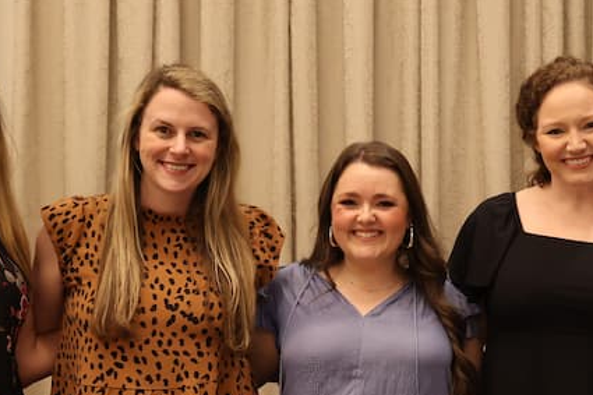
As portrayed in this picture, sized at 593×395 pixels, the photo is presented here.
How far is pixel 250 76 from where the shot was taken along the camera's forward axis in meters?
4.01

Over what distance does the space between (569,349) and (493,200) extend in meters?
0.40

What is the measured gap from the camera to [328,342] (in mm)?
1767

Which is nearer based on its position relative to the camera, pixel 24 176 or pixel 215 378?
pixel 215 378

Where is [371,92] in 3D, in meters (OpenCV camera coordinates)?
(0.34, -0.47, 3.91)

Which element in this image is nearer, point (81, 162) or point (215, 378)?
point (215, 378)

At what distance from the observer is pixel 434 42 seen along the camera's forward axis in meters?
3.89

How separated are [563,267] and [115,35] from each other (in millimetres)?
2765

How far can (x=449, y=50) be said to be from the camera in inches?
155

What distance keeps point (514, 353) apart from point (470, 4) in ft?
8.40

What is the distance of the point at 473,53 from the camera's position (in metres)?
3.97

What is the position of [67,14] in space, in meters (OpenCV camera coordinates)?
(-0.96, -0.78, 3.96)

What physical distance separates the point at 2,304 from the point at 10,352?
0.35 feet

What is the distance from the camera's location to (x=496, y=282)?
180 centimetres

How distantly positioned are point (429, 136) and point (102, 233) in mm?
2235

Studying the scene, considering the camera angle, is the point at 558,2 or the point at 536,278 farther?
the point at 558,2

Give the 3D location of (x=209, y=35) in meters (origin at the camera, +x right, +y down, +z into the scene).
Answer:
(-0.36, -0.70, 3.92)

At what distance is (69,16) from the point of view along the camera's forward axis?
156 inches

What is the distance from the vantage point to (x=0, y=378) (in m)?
1.77

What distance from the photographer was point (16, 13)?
397 centimetres

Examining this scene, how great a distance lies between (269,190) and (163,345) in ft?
7.21
